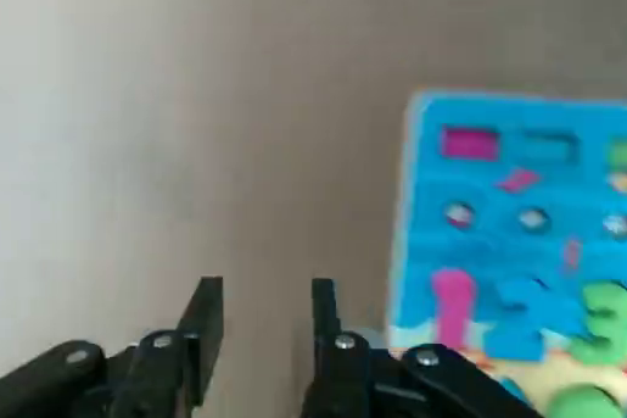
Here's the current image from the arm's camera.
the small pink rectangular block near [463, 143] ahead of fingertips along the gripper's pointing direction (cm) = 5.2
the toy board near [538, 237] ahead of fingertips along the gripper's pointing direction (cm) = 5.2
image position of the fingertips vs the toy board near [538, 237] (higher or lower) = lower
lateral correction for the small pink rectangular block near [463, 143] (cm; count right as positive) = 8.0
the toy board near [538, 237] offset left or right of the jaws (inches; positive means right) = 4.5
